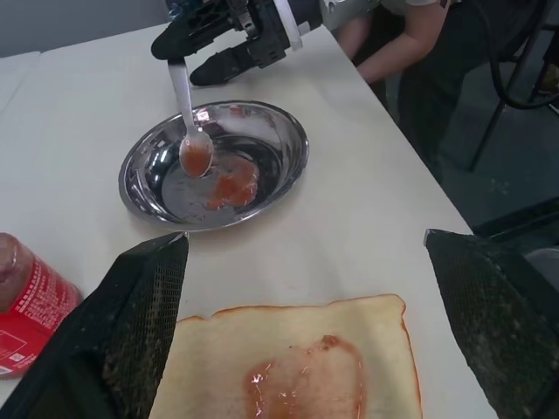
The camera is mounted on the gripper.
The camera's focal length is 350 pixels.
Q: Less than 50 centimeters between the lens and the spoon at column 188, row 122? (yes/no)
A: yes
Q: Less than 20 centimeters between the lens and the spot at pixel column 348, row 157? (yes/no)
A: no
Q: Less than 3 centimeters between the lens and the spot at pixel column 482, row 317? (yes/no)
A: no
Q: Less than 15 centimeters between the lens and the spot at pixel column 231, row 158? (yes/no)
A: no
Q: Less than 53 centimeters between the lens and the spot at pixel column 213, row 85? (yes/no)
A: yes
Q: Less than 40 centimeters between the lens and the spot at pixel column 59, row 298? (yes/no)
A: yes
